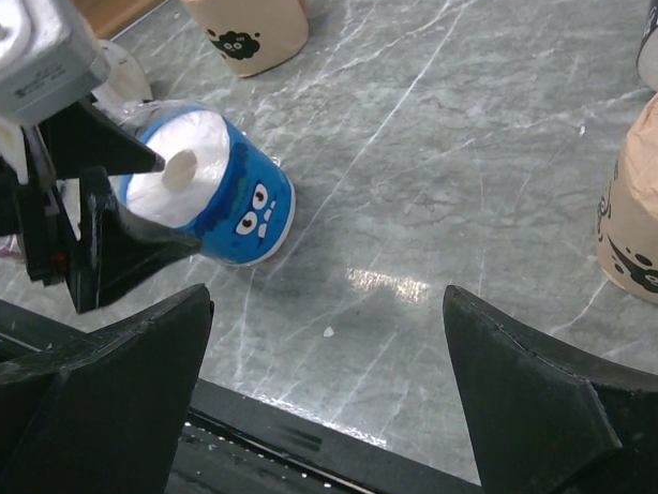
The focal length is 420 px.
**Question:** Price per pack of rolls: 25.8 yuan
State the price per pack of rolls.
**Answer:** The price is 25.8 yuan per pack.

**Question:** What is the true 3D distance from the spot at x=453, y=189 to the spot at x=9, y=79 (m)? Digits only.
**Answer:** 0.301

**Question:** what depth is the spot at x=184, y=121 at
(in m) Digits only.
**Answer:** 0.348

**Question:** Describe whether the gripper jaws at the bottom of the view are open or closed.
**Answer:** The jaws are open, with a wide gap between them.

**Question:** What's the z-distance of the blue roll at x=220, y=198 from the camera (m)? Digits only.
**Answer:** 0.317

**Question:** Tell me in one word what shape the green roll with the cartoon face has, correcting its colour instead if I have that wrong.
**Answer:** Blue

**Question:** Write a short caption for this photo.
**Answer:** Robot grippers above wrapped rolls on a marbled surface

